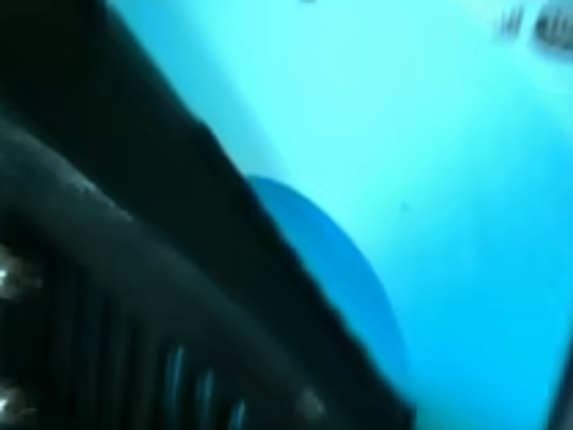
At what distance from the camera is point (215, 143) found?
9.4cm

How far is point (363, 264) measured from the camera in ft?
0.277

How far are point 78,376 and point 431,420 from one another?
4.1 centimetres

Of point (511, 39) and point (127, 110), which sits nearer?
point (511, 39)

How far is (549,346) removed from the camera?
7.3 cm

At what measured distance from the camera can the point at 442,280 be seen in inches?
3.10

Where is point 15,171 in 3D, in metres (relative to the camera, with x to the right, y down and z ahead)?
(-0.027, -0.004, 0.087)

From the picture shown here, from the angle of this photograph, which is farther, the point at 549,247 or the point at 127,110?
the point at 127,110

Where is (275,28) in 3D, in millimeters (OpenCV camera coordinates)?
(-1, -17, 86)

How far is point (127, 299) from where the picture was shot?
89 mm

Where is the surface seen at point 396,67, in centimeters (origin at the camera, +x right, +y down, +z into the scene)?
(0.9, -1.2, 7.8)

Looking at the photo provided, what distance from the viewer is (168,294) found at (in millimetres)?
86

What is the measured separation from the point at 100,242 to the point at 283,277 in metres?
0.018

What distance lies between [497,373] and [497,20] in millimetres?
29

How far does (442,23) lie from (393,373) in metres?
0.032

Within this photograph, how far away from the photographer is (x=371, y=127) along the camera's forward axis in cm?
8.1

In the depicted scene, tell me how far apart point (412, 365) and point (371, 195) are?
1.6cm

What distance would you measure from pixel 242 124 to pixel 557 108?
0.033m

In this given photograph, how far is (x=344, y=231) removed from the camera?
8.5cm

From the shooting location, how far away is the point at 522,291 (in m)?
0.074
